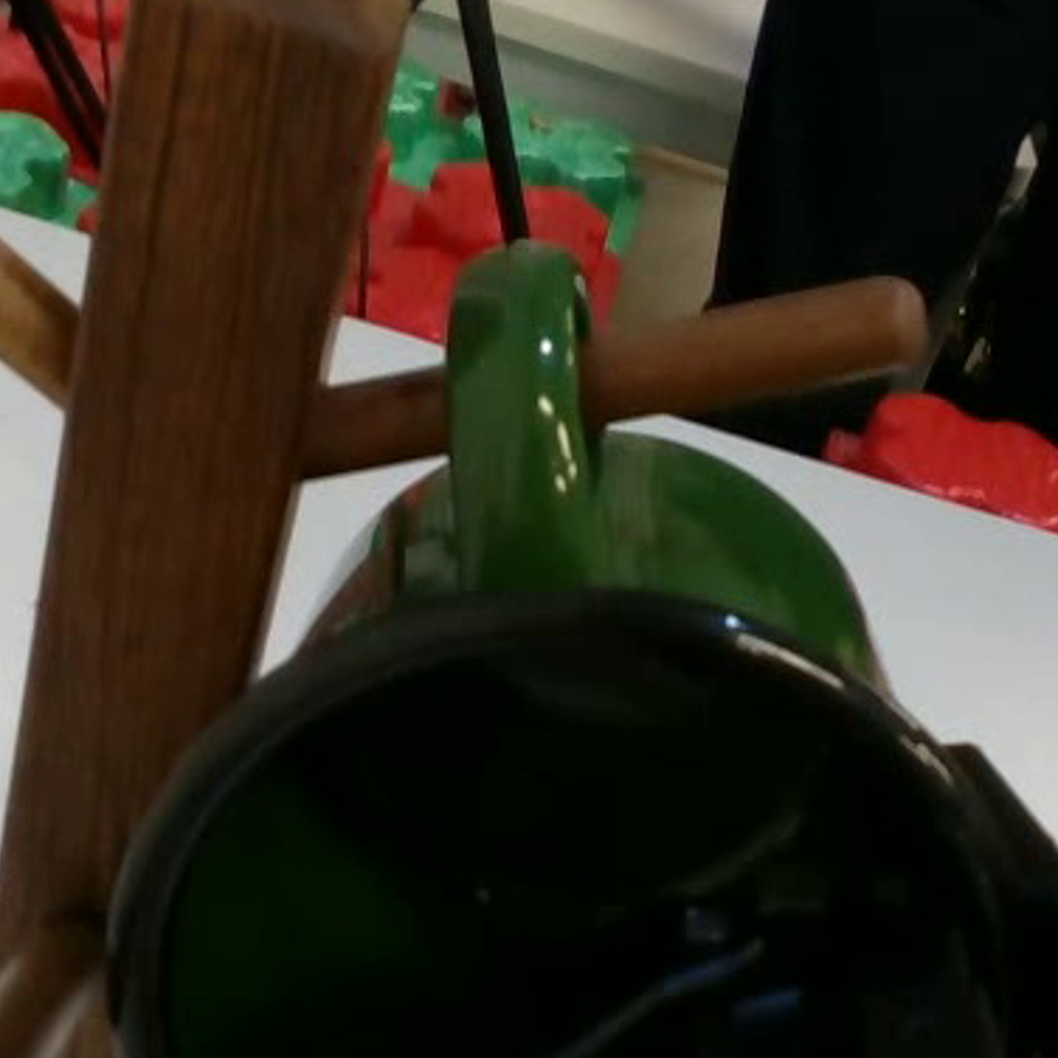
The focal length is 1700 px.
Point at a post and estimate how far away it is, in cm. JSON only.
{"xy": [271, 4], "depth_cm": 14.1}
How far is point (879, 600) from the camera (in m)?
0.71
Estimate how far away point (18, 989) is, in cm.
17.3
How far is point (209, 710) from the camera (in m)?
0.18
